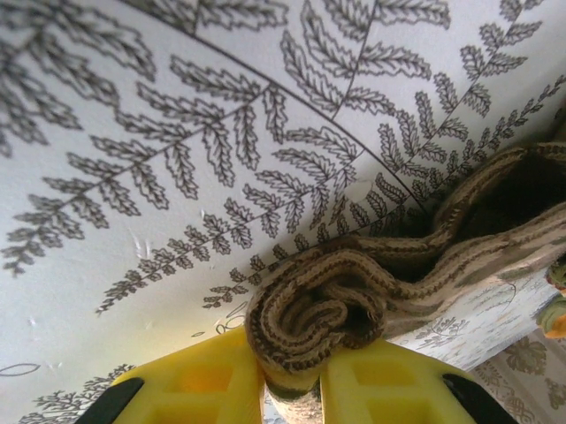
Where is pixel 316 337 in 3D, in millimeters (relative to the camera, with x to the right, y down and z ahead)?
(6, 26, 70)

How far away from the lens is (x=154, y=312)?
72 mm

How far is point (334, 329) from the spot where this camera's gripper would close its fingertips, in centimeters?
2.4

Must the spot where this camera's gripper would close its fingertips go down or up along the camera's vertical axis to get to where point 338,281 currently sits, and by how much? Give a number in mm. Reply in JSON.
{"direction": "up", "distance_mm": 19}

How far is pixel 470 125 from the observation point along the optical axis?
7.2 centimetres

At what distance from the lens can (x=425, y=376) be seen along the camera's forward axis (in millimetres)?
63

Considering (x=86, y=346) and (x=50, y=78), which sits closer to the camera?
(x=50, y=78)

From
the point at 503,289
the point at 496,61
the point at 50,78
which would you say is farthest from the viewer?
the point at 503,289

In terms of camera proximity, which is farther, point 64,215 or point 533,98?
point 533,98

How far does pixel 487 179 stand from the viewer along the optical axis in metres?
0.083

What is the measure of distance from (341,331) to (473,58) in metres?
0.058

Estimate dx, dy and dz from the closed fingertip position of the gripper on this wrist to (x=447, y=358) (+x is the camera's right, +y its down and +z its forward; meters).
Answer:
(0.157, 0.110, 0.244)

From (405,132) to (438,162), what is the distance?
17 mm

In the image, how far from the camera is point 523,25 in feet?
0.189

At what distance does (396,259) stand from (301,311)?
0.025 meters

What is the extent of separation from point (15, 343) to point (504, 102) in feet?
0.345

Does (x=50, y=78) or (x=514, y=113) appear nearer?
(x=50, y=78)

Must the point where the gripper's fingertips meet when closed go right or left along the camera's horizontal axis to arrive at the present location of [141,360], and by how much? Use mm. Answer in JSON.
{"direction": "left", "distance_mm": 37}

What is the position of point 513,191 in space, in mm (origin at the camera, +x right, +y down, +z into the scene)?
(60, -6, 89)

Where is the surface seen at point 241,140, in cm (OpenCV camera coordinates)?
(-0.6, -1.0, 5.0)

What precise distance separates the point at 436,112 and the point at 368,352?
50 mm

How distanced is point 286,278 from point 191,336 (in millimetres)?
31

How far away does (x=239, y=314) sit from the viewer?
8.8 centimetres

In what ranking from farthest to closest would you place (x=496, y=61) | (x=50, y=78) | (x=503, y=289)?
(x=503, y=289) > (x=496, y=61) > (x=50, y=78)

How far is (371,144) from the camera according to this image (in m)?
0.063

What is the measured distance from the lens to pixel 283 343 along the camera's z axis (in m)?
0.069

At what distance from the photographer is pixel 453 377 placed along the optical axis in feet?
0.204
